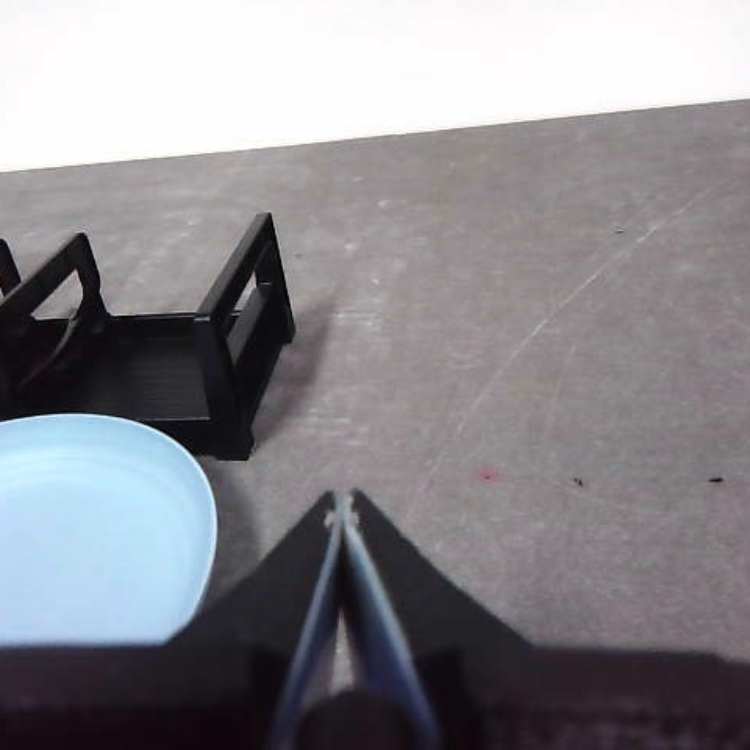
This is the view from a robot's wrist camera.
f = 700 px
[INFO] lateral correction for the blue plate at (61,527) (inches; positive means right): -4.9
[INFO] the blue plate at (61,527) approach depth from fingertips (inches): 6.4
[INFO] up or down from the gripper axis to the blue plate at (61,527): down
